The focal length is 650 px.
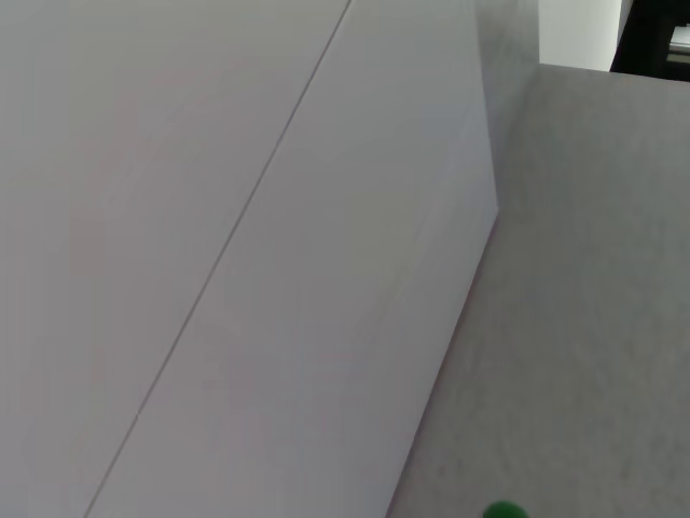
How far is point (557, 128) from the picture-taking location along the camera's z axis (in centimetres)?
138.9

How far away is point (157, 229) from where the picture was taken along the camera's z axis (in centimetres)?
42.0

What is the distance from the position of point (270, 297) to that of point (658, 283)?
901 mm

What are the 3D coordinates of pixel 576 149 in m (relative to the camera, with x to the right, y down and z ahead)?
(0.489, -0.231, 1.358)

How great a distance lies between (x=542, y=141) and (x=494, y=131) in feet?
0.61

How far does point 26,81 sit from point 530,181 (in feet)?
3.85

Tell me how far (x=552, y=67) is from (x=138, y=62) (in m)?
1.27

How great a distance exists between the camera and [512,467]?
44.29 inches

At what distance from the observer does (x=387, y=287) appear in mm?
836

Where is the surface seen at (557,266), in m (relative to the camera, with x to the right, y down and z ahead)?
(0.420, 0.008, 1.260)

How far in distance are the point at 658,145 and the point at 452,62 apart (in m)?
0.68

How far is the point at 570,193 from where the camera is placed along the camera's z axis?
4.326 ft

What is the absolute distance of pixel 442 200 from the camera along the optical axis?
3.165ft

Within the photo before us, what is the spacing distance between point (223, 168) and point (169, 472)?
230 mm

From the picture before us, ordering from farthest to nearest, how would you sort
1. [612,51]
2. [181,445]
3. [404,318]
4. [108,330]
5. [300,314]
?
[612,51] > [404,318] > [300,314] > [181,445] > [108,330]

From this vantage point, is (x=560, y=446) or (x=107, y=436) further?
(x=560, y=446)

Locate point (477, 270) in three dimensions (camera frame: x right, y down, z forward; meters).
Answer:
(0.273, 0.017, 1.289)

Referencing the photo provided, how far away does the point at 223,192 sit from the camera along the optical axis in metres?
0.47

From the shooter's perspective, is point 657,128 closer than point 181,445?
No

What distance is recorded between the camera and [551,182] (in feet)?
4.39

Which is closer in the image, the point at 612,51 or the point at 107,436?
the point at 107,436

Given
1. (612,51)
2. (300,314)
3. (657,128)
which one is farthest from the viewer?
(612,51)

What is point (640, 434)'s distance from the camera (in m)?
1.10
